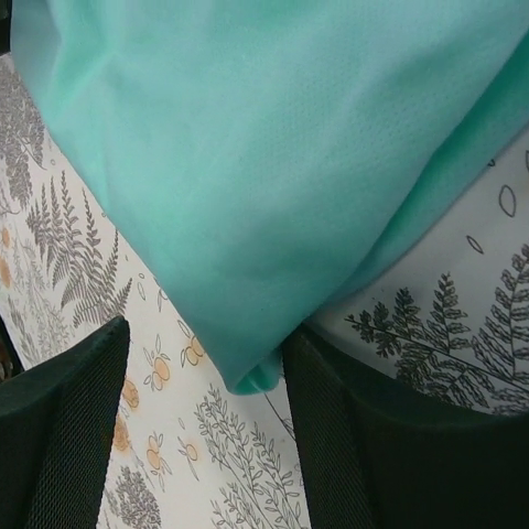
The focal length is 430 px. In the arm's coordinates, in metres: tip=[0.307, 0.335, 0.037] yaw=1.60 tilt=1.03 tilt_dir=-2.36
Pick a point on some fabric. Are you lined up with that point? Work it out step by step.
Fabric: at (214, 121)
Spot straight below the gripper: (204, 325)
Offset right in the picture ≈ 0.000 m
Offset up in the picture ≈ 0.067 m
Picture right, in the arm's axes = (cos(yaw), sin(yaw)) = (cos(1.60), sin(1.60)) = (-0.029, 1.000)
Picture up, in the arm's axes = (-sin(yaw), cos(yaw)) = (-1.000, -0.029)
Move = offset right × picture right + offset up × picture up = 0.000 × (-0.029, 1.000) + 0.067 × (-1.000, -0.029) = (-0.067, -0.002) m
Target = tip + move = (0.307, 0.335) + (-0.067, -0.002) = (0.240, 0.333) m
Length of the move = √((-0.067)² + (-0.002)²) = 0.067 m
Lined up (within 0.02 m)? 0.067 ≥ 0.02, so no
